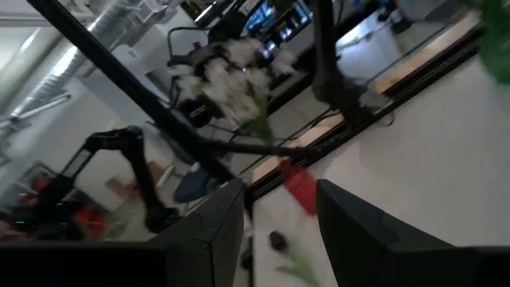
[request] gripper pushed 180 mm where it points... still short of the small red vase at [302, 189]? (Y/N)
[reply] Y
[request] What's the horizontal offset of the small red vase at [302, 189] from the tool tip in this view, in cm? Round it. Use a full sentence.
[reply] The lateral move that lines the hand up with the small red vase at [302, 189] is 8 cm to the right.
